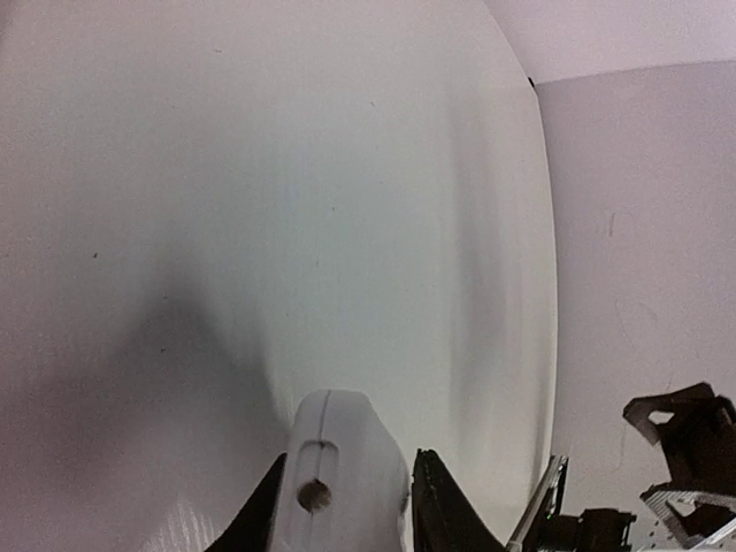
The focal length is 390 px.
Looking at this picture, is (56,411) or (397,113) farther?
(397,113)

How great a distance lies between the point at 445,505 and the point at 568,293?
2.257 feet

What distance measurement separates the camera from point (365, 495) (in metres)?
0.07

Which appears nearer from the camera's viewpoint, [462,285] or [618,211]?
[462,285]

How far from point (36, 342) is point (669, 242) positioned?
0.78 metres

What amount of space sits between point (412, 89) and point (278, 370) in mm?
179

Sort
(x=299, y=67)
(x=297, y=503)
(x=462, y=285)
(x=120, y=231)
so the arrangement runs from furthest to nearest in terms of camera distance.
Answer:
(x=462, y=285) → (x=299, y=67) → (x=120, y=231) → (x=297, y=503)

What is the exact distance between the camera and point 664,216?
1.778ft

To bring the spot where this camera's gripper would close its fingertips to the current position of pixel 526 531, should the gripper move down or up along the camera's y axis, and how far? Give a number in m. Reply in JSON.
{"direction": "down", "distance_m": 0.314}

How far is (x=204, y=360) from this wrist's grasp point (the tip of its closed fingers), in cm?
5.2

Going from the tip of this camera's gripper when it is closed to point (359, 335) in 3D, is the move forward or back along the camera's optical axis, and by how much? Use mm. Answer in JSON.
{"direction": "forward", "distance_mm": 69}

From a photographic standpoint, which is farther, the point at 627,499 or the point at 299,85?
the point at 627,499

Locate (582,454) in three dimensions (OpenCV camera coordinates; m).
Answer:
(0.430, 0.353, 0.606)

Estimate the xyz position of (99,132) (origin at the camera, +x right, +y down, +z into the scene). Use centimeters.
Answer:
(-6.5, -3.4, 8.0)

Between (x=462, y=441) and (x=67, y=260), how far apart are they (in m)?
0.26

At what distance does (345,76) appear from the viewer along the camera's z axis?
0.16 m

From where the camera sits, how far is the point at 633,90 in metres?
0.56

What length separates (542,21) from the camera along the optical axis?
490mm

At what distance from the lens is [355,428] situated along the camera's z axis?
0.07 metres

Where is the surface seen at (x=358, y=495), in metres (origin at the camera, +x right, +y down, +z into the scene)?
(0.000, 0.042, 0.065)

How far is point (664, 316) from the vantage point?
0.54 meters

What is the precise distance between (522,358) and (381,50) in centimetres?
34.0

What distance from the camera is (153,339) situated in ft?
0.30

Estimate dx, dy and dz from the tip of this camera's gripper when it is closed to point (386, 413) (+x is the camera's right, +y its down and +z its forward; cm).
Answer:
(1.4, 1.4, 8.2)

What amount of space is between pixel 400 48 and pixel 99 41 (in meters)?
0.18

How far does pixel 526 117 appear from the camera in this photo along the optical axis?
1.715 feet

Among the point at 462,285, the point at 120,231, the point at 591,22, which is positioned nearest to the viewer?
the point at 120,231
